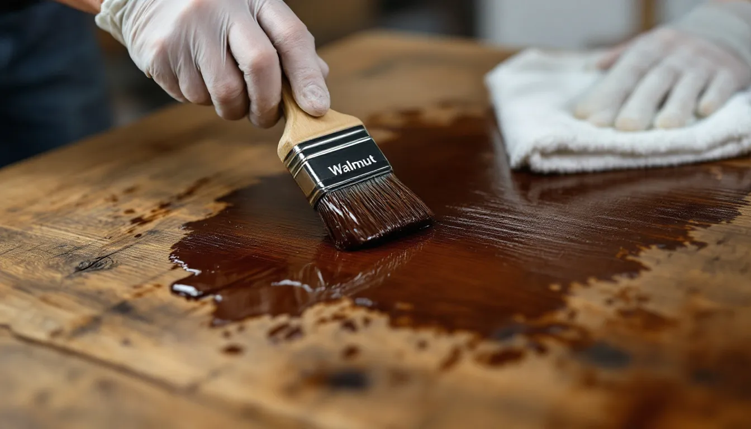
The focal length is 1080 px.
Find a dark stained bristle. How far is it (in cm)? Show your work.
Pixel: (372, 211)
Edges: (321, 218), (427, 206)
Apparent size = √((427 − 321)² + (218 − 206)²) = 107 px
Actual size ≈ 5.2 cm
Depth = focal length × actual size ÷ apparent size = 1080 × 5.2 ÷ 107 = 52.5 cm
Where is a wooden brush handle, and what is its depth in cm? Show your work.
Pixel: (307, 123)
Edges: (285, 124), (362, 122)
Apparent size = √((362 − 285)² + (124 − 122)²) = 77 px
Actual size ≈ 4.0 cm
Depth = focal length × actual size ÷ apparent size = 1080 × 4.0 ÷ 77 = 56.1 cm
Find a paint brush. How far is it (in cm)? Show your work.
Pixel: (347, 178)
Edges: (283, 85), (399, 233)
Apparent size = √((399 − 283)² + (233 − 85)²) = 188 px
Actual size ≈ 9.5 cm
Depth = focal length × actual size ÷ apparent size = 1080 × 9.5 ÷ 188 = 54.6 cm
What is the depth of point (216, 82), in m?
0.58
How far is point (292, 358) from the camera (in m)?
0.44
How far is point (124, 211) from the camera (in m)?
0.58
